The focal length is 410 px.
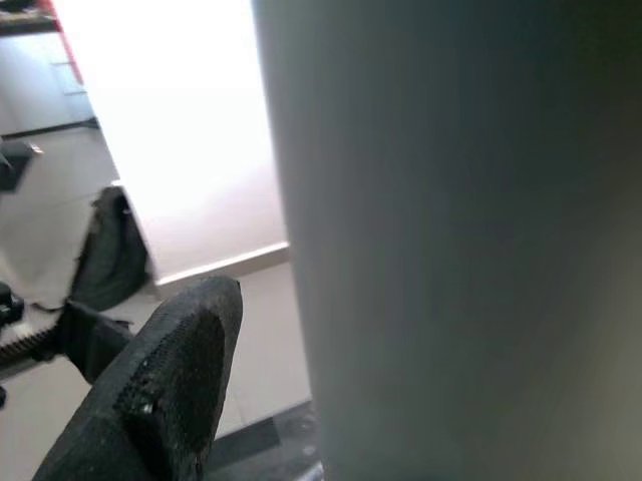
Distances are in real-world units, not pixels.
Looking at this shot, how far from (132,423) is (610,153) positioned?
0.070 meters

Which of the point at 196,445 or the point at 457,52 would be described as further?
the point at 196,445

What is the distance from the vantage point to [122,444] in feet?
0.201

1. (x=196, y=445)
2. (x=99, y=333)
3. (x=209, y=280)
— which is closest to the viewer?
(x=196, y=445)

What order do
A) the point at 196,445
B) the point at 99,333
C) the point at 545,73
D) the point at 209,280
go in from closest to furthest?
the point at 545,73
the point at 196,445
the point at 209,280
the point at 99,333

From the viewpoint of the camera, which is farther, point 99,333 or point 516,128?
point 99,333

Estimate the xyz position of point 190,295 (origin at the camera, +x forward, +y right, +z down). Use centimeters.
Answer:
(8.8, -2.8, 1.2)

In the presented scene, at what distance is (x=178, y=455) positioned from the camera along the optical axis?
65mm

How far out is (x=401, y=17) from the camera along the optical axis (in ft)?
0.135

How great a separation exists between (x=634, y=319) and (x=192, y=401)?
6.6 cm

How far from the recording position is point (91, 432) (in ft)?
0.198

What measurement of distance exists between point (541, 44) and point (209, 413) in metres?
0.074

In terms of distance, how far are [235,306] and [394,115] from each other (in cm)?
6.3

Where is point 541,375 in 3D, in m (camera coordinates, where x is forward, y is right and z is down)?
(0.046, 0.025, 0.016)

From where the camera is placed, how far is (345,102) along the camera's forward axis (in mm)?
47

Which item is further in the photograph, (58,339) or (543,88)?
(58,339)

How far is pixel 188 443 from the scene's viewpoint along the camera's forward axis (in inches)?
2.64

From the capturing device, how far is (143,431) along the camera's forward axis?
0.062m

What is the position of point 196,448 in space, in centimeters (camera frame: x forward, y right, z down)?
(6.8, -2.1, 3.5)

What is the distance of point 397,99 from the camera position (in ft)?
0.142

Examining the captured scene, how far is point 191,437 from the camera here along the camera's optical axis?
6.8 centimetres

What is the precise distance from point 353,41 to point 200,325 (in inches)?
2.33
